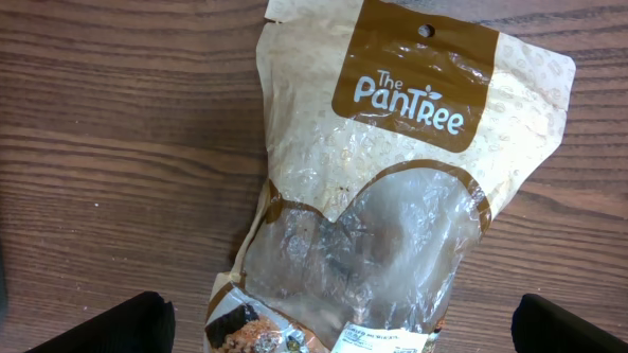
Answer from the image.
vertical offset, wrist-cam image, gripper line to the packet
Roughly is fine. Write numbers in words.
Four centimetres up
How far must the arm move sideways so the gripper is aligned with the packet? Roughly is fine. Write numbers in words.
Four centimetres to the right
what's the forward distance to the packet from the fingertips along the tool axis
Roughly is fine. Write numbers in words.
Nine centimetres
